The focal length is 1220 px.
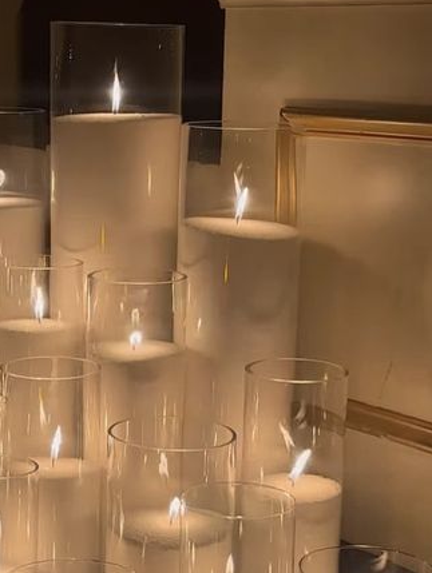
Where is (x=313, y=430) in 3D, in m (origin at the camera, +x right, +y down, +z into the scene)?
(0.09, 0.14, 1.17)

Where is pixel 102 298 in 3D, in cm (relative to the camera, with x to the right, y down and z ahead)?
(-11, 1, 122)

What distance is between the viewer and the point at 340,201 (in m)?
1.32

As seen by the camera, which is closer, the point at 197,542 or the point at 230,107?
the point at 197,542

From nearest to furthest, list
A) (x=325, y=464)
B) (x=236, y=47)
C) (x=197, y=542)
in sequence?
(x=197, y=542), (x=325, y=464), (x=236, y=47)

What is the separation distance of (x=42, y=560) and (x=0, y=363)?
10.1 inches

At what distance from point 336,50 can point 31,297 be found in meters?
0.41

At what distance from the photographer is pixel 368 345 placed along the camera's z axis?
1.31 m

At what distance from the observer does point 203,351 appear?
1273mm

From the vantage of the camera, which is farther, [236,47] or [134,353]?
[236,47]

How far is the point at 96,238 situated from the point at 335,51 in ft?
1.06

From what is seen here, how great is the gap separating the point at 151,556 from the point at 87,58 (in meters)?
0.60

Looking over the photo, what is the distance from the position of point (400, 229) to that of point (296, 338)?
0.55 feet

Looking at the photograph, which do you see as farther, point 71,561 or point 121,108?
point 121,108

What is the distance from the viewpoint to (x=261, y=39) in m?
1.38

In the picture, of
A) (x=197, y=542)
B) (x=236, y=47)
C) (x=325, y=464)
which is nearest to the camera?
(x=197, y=542)

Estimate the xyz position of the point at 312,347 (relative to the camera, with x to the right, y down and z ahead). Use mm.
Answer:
(106, 69, 1368)

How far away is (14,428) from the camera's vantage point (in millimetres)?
1140

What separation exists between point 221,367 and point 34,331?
196 mm

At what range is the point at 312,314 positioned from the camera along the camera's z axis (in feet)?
4.47

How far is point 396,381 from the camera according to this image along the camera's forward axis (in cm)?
129

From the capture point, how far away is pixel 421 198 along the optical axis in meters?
1.24

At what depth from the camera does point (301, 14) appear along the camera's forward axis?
1334 mm
